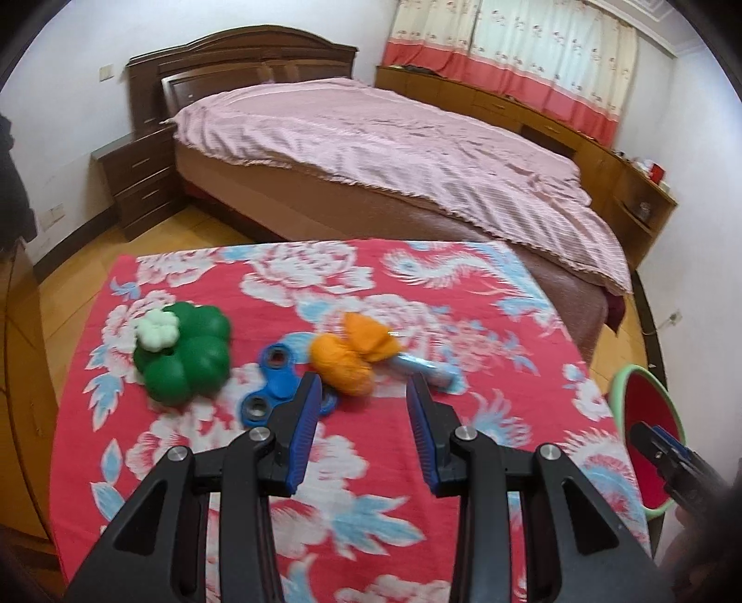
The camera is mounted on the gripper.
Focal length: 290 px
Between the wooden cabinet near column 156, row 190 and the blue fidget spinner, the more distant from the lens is the wooden cabinet.
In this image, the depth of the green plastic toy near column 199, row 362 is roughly 18.2 cm.
